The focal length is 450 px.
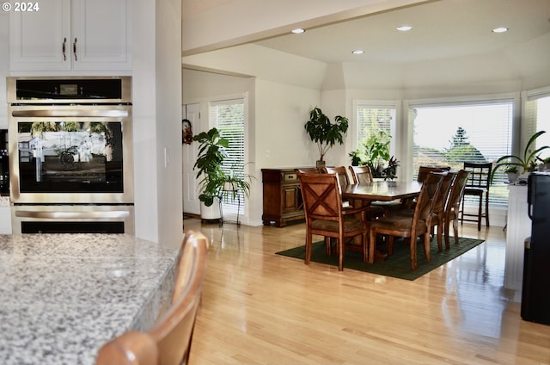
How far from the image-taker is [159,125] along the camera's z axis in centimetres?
288

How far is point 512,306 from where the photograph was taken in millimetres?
3422

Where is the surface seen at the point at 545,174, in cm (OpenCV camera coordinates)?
(182, -6, 300)

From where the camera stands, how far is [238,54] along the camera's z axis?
640 cm

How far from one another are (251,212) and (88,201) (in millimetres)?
4365

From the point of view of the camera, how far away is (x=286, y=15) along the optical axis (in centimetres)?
371

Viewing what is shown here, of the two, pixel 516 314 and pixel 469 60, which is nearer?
pixel 516 314

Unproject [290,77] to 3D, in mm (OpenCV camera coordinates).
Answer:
(265, -1741, 7422)

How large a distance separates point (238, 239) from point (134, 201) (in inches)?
126

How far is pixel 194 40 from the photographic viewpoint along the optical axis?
4.71 metres

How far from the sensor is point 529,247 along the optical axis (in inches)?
121

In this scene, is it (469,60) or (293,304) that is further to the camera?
(469,60)

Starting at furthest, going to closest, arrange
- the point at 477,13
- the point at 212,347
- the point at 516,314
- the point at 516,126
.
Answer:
the point at 516,126 → the point at 477,13 → the point at 516,314 → the point at 212,347

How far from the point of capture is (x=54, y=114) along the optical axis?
282cm

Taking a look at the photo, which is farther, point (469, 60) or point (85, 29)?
point (469, 60)

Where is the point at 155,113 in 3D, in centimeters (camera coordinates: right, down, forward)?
(-75, -43, 279)

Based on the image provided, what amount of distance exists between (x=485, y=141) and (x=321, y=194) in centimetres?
433

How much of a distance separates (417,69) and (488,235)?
3.22 m

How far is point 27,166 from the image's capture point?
286 cm

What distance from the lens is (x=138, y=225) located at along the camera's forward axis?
2.85 m

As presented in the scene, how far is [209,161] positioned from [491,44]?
4514 millimetres

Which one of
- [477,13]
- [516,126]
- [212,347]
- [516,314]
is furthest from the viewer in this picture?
[516,126]

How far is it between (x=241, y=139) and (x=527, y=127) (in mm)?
4442
